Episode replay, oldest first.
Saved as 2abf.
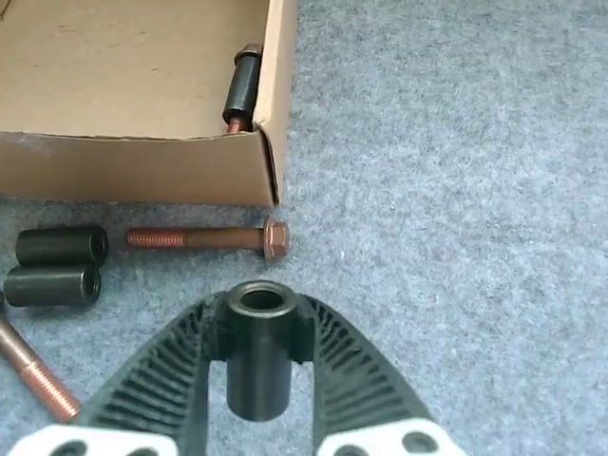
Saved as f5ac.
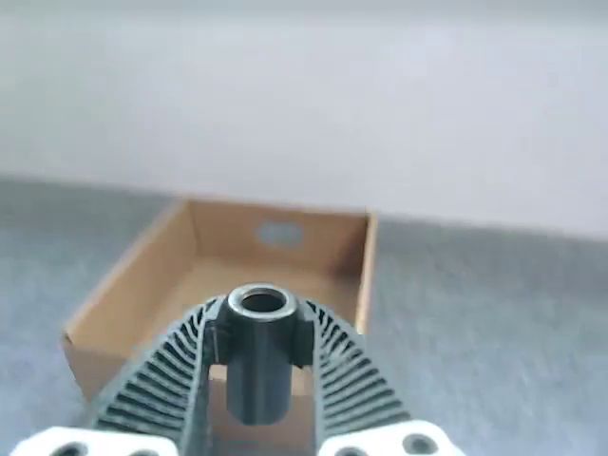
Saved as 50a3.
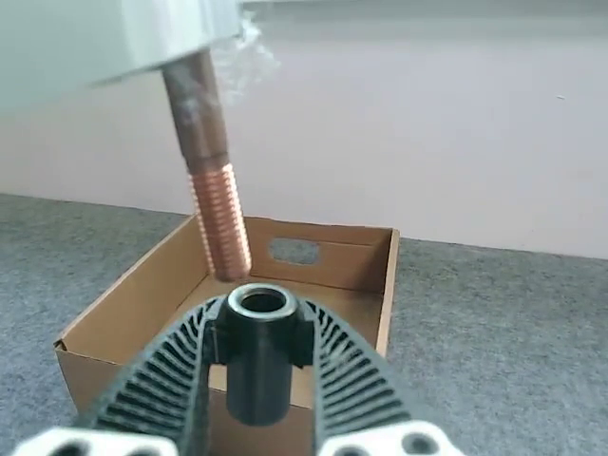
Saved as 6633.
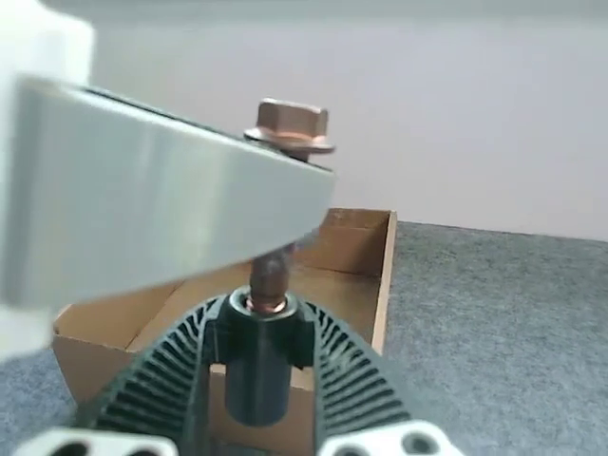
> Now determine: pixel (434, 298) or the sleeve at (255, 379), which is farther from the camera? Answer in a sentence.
Of pixel (434, 298) and the sleeve at (255, 379), the more remote from the camera is pixel (434, 298).
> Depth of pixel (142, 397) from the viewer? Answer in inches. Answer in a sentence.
From the viewpoint of this photo, pixel (142, 397) is 3.3 inches away.
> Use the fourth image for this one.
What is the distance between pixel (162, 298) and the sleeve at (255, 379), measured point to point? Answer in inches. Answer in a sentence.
The 3D distance between pixel (162, 298) and the sleeve at (255, 379) comes to 10.0 inches.
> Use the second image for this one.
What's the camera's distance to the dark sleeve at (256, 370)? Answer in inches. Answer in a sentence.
The dark sleeve at (256, 370) sits 4.4 inches from the camera.
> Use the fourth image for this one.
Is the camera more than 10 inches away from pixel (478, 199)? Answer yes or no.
Yes.
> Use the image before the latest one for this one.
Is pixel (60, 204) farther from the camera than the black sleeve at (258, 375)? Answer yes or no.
Yes.
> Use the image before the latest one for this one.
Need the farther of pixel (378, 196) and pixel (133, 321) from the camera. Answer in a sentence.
Ranking pixel (378, 196) and pixel (133, 321) by depth, the farther comes out as pixel (378, 196).
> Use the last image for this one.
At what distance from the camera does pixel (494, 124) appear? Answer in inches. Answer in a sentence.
Measured from the camera, pixel (494, 124) is 15.9 inches away.
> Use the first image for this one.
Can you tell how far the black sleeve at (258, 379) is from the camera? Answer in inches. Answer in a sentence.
From the lens, the black sleeve at (258, 379) is about 4.5 inches away.
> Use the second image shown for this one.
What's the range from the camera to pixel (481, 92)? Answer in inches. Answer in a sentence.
The range from the camera to pixel (481, 92) is 16.1 inches.
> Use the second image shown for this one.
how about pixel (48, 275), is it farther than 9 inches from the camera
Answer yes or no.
Yes.
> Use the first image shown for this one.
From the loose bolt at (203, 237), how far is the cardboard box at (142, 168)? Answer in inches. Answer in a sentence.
The vector from the loose bolt at (203, 237) to the cardboard box at (142, 168) has a length of 1.6 inches.
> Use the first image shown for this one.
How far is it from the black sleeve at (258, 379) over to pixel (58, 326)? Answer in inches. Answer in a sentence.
The distance of the black sleeve at (258, 379) from pixel (58, 326) is about 5.2 inches.
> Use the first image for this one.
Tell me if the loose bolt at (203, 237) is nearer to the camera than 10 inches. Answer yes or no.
Yes.
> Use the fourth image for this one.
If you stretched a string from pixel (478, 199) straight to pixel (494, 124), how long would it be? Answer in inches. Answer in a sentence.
distance from pixel (478, 199) to pixel (494, 124) is roughly 3.1 inches
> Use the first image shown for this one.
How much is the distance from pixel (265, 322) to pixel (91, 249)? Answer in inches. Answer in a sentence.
The distance from pixel (265, 322) to pixel (91, 249) is 4.7 inches.
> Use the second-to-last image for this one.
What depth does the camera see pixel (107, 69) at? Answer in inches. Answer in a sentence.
The range from the camera to pixel (107, 69) is 3.5 inches.
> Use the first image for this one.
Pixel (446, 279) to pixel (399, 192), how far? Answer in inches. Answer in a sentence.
As the crow flies, pixel (446, 279) to pixel (399, 192) is 1.9 inches.
